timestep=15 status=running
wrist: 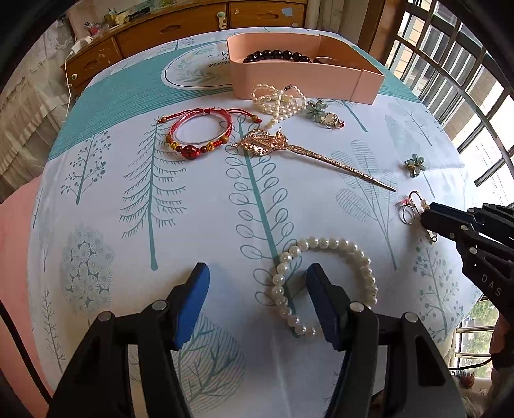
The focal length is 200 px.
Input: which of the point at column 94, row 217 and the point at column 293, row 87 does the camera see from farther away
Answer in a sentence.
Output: The farther one is the point at column 293, row 87.
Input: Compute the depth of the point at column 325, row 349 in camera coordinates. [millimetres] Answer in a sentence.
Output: It's 105 millimeters away.
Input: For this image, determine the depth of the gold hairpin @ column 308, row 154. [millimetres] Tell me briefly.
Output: Looks like 151 millimeters.
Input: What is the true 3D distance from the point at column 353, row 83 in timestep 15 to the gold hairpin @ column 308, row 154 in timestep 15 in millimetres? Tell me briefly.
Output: About 124 millimeters apart.
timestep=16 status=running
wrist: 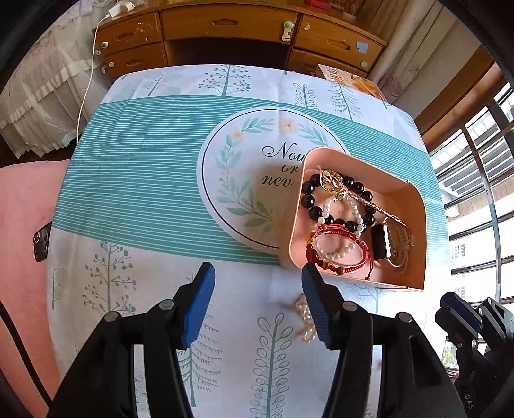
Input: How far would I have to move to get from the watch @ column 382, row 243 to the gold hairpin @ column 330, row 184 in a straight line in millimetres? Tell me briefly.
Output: Estimated: 92 millimeters.
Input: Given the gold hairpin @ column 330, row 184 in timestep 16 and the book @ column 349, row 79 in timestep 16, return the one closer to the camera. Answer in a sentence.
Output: The gold hairpin is the nearer one.
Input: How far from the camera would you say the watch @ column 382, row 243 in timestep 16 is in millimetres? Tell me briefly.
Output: Roughly 193 millimeters.
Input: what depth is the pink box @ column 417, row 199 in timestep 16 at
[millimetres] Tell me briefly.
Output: Looks like 191 millimeters.
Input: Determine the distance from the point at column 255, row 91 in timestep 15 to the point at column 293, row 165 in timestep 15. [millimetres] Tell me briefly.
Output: Somewhere around 87 millimeters.
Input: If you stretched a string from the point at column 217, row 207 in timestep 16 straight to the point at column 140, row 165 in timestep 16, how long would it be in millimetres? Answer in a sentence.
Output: The distance is about 116 millimeters.
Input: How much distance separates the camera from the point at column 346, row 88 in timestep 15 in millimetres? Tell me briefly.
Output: Approximately 175 millimeters.
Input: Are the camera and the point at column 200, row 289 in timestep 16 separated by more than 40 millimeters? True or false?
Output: true
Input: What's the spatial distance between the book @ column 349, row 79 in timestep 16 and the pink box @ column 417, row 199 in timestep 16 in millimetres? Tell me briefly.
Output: ~520 millimeters
